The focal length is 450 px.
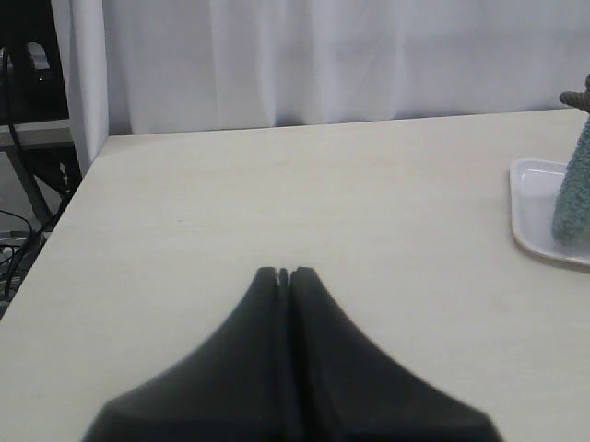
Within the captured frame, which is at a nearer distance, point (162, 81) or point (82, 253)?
point (82, 253)

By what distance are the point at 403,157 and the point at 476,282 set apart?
0.234 m

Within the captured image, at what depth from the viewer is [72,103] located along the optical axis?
0.624 m

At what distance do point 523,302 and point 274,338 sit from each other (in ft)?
1.115

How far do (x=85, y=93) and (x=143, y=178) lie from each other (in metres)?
0.152

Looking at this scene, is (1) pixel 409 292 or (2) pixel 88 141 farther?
(2) pixel 88 141

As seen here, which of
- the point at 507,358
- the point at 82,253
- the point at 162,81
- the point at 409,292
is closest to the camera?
the point at 507,358

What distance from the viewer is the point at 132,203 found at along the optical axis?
52.4 cm

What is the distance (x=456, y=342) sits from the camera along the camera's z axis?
331 millimetres

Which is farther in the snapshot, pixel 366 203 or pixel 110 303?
pixel 366 203

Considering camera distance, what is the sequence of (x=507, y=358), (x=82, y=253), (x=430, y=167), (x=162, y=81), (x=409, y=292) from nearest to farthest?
(x=507, y=358) < (x=409, y=292) < (x=82, y=253) < (x=430, y=167) < (x=162, y=81)

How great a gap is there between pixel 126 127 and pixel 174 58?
0.435 feet

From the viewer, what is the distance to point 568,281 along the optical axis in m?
0.379

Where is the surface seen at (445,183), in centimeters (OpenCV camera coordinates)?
(17.6, -1.9, 52.4)

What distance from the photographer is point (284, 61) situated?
639 mm

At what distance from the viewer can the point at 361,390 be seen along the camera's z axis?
2.50 inches

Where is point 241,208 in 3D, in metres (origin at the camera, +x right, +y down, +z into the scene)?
(-0.057, 0.009, 0.503)

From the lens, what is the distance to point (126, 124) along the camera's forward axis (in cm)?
67.9

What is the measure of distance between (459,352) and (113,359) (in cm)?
25.1

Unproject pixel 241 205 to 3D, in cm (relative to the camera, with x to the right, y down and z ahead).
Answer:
(-5.7, 0.6, 50.7)

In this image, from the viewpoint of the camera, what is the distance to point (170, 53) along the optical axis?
24.64 inches

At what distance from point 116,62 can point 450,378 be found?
0.570 m

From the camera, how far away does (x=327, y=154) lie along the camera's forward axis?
1.981ft
